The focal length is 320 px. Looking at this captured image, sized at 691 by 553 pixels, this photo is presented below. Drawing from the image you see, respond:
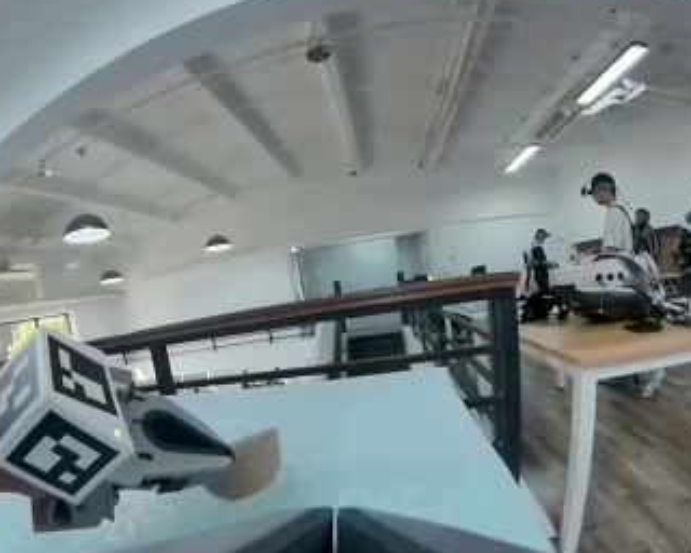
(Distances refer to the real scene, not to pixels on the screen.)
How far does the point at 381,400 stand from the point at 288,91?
4560 mm

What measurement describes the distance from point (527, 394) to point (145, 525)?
2927 millimetres

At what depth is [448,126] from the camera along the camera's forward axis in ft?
16.155

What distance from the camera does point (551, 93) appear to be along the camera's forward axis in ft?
13.257

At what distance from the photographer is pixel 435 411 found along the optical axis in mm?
593

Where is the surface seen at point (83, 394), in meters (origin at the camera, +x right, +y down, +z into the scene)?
(-0.159, 0.064, 0.156)

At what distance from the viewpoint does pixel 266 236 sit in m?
6.127

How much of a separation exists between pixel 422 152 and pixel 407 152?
0.276 m

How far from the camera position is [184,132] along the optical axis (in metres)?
4.483

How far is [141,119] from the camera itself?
3.843m

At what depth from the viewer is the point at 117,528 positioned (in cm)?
30.0

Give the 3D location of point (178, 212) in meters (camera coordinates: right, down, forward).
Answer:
(-3.271, -1.359, 6.172)

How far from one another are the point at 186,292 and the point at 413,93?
5.087 meters

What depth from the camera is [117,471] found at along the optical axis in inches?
6.64

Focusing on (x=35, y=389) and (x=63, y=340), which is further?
(x=63, y=340)

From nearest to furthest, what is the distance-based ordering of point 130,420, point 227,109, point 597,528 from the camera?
1. point 130,420
2. point 597,528
3. point 227,109

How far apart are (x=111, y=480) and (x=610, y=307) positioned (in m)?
1.566

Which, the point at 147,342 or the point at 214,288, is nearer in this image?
the point at 147,342

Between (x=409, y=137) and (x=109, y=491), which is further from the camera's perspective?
(x=409, y=137)

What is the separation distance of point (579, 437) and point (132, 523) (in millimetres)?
1124

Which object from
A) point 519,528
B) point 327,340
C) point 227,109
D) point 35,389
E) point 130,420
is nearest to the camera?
point 35,389

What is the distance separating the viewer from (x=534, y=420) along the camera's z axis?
6.554 feet

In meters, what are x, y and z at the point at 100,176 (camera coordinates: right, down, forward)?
(-3.852, -1.778, 4.576)
